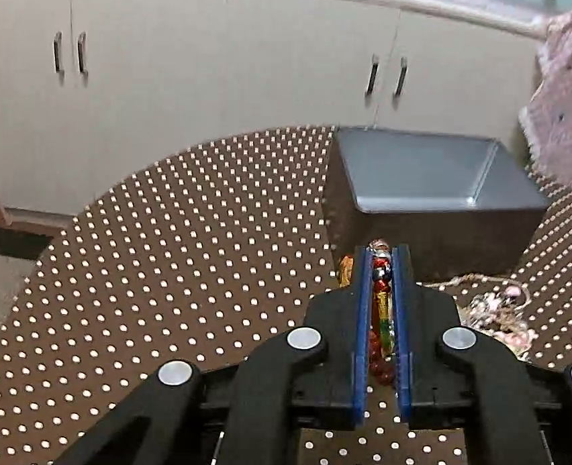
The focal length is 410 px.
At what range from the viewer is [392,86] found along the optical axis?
2.932 ft

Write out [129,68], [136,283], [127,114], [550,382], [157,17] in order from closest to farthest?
[550,382] → [136,283] → [157,17] → [129,68] → [127,114]

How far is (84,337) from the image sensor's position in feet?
0.734

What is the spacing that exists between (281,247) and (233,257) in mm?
35

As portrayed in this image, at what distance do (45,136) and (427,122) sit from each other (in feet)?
3.317

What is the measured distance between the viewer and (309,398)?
73 mm

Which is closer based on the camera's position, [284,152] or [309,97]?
[284,152]

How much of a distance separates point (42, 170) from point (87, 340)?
1.023m

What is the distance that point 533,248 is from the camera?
0.308 meters

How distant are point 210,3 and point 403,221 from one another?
2.419 feet

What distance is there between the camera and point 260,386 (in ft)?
0.236

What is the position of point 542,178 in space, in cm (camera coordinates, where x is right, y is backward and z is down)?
(27.8, -39.0, -5.2)

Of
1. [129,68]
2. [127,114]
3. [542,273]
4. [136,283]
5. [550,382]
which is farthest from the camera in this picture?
[127,114]

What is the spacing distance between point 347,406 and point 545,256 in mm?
307

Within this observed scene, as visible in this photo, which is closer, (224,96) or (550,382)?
(550,382)

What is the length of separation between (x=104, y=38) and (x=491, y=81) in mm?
936

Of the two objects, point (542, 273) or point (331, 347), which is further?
point (542, 273)

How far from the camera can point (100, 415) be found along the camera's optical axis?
0.625 ft

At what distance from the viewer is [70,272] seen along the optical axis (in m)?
0.255

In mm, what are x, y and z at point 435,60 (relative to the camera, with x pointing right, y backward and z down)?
(336, -850, -394)

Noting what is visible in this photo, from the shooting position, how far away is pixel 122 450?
0.062 metres

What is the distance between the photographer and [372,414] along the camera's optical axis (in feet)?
0.679

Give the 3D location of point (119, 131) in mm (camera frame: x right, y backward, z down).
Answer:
(-423, -960, -227)
